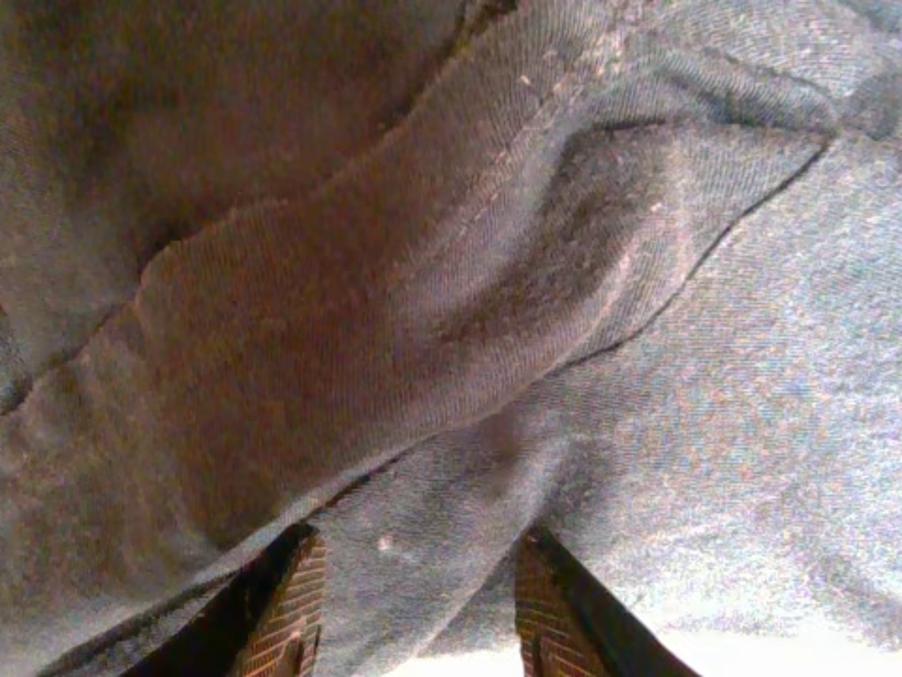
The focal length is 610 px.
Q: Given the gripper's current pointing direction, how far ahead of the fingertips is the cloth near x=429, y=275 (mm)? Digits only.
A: 9
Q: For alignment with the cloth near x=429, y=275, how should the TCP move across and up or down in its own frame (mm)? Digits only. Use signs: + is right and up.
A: 1, 43
